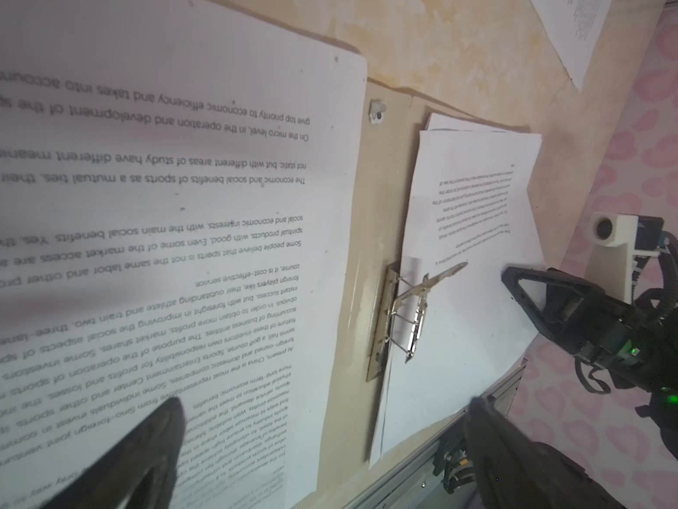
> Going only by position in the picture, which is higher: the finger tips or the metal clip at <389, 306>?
The metal clip at <389, 306>
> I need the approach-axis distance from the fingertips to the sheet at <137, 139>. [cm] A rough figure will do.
5 centimeters
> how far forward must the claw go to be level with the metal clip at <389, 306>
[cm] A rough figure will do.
12 centimeters
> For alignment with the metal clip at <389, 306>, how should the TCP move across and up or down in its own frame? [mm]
53 millimeters to the right; 51 millimeters down
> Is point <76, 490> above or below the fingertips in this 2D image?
Below
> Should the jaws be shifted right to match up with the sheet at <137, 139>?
No
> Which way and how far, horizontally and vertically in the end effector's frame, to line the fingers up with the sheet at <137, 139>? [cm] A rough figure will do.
6 centimeters to the left; 7 centimeters up
